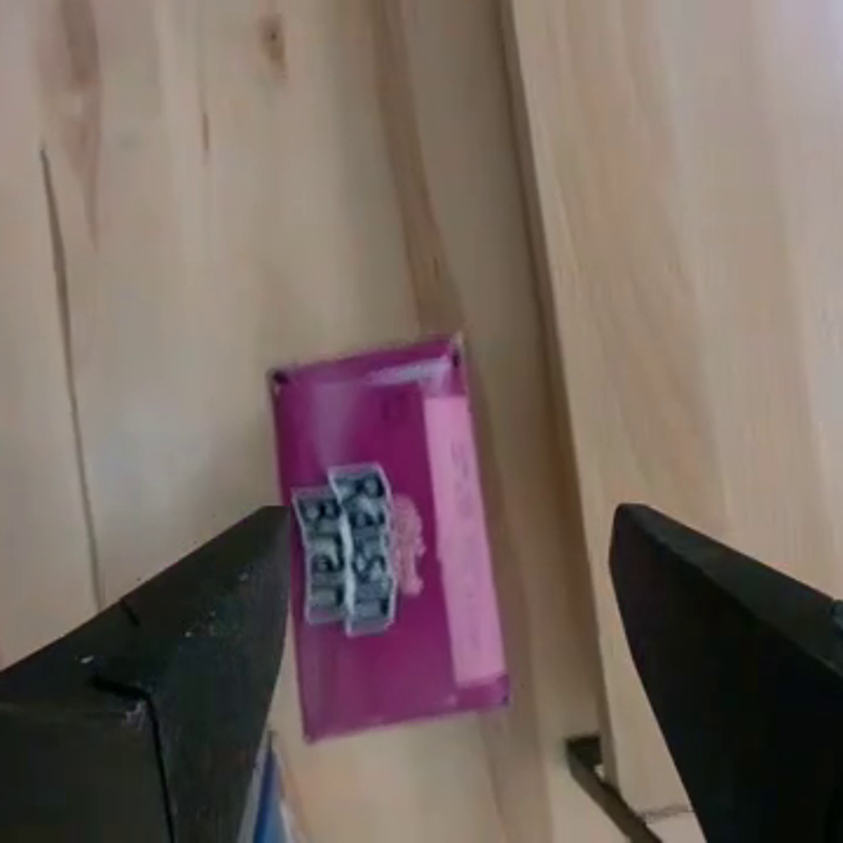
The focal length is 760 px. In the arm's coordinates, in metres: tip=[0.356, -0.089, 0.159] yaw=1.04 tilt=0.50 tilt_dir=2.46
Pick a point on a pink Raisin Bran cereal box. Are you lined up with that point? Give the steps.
Pink Raisin Bran cereal box: at (380, 471)
Spot straight below the gripper: (438, 541)
Error right in the picture ≈ -0.011 m
Error up in the picture ≈ 0.013 m
Picture right, in the arm's axes = (cos(yaw), sin(yaw)) = (cos(1.04), sin(1.04)) = (0.506, 0.862)
Picture up, in the arm's axes = (-sin(yaw), cos(yaw)) = (-0.862, 0.506)
Move = error right × picture right + error up × picture up = -0.011 × (0.506, 0.862) + 0.013 × (-0.862, 0.506) = (-0.017, -0.003) m
Target = tip + move = (0.356, -0.089) + (-0.017, -0.003) = (0.339, -0.092) m
Distance to move = √((-0.017)² + (-0.003)²) = 0.017 m
Lined up (within 0.02 m)? 0.017 < 0.02, so yes
